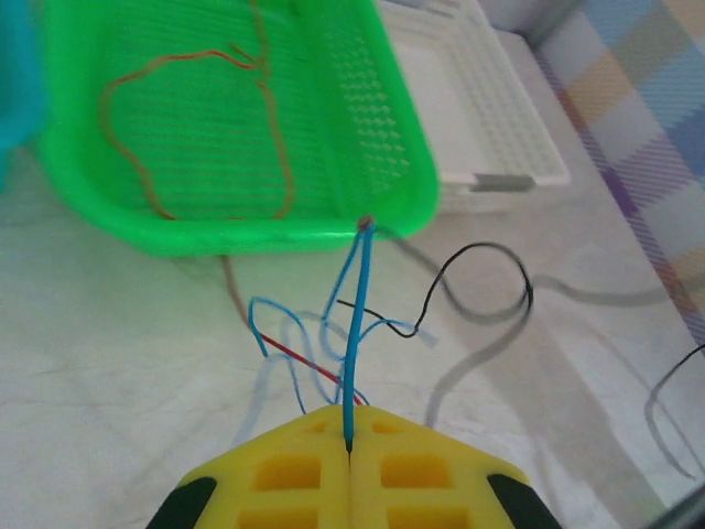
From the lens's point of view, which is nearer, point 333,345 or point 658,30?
point 333,345

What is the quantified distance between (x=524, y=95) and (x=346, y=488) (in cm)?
53.3

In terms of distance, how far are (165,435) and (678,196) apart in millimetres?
753

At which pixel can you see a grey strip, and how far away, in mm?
(501,180), 403 mm

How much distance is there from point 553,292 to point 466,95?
0.911 feet

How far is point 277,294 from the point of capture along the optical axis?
0.35m

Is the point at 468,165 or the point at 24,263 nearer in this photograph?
the point at 24,263

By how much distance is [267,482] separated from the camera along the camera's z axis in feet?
0.23

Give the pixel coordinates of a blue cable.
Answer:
[354, 320]

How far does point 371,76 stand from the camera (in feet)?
1.29

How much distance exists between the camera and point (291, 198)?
390 mm

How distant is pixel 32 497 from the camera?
236mm

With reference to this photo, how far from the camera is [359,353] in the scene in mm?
359

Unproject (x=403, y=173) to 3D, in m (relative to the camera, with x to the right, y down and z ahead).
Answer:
(0.047, -0.076, 0.356)

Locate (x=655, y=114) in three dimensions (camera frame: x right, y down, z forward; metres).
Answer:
(0.480, -0.235, 0.662)

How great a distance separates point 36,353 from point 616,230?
0.68 meters

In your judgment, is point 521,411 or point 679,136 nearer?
point 521,411

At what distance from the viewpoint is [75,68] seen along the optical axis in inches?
10.26

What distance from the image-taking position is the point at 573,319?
19.31 inches
